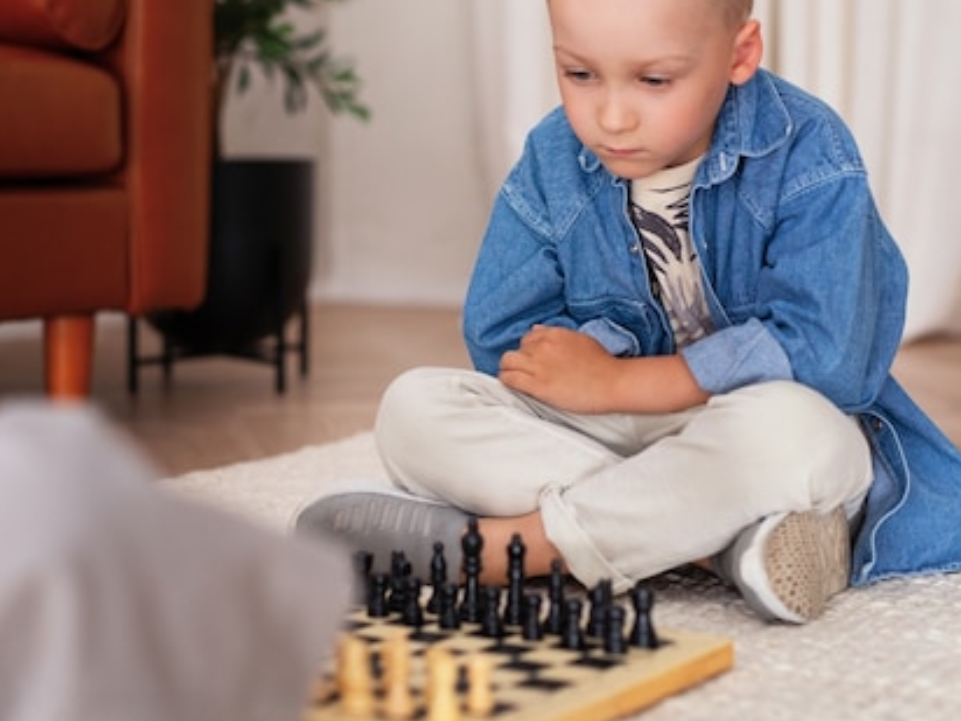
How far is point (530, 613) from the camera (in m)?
1.177
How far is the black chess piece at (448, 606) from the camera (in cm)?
123.3
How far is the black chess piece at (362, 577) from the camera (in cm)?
130.9
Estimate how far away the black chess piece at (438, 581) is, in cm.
126.4
